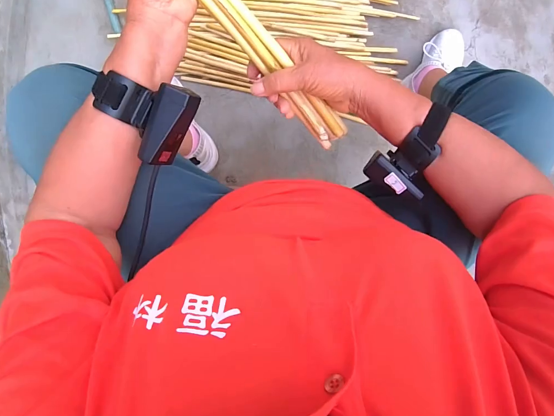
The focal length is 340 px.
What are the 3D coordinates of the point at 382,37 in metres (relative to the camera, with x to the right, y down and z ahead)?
(0.253, -0.380, 0.686)

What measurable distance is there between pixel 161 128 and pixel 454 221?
12.46 inches

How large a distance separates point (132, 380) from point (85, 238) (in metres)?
0.148

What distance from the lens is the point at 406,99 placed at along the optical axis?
0.296 meters

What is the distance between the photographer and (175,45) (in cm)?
26.6

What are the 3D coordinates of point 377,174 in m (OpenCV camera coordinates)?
(0.108, -0.033, 0.351)

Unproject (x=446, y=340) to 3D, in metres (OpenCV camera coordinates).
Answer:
(0.102, 0.082, 0.175)

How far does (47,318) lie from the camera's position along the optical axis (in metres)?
0.182

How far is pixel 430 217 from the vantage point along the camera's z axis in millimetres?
362

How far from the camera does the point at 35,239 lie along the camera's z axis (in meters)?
0.231

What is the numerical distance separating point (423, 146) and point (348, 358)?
212 millimetres

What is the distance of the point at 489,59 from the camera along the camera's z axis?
0.710 metres

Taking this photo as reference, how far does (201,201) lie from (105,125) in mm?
164

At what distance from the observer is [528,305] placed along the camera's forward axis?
0.632 ft

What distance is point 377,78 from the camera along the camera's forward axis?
29.6 cm

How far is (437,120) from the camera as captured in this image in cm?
29.0
